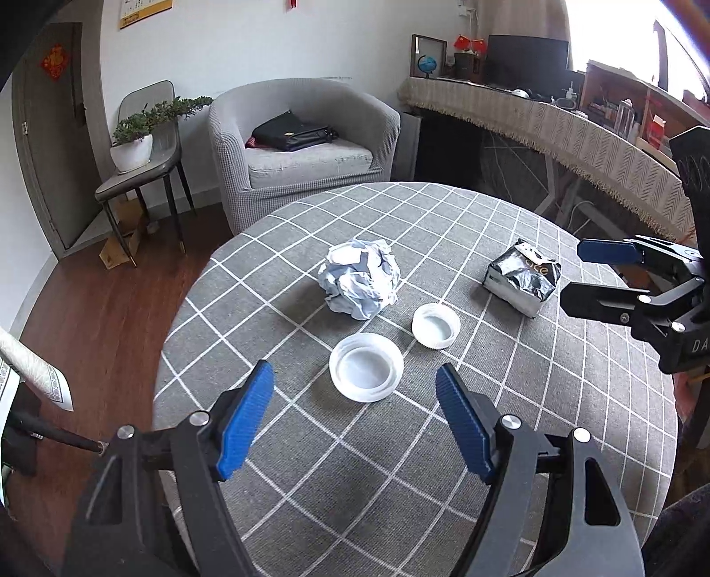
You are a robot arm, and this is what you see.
If a robot cleared objects in order of distance from the camera, farthest first, would the grey armchair located at (260, 181) be cleared before the white plastic lid located at (366, 361)?
yes
If detections are sorted by top-left-origin y in ascending order, which comes first, the white plastic lid located at (366, 361) or the grey armchair located at (260, 181)?
the grey armchair
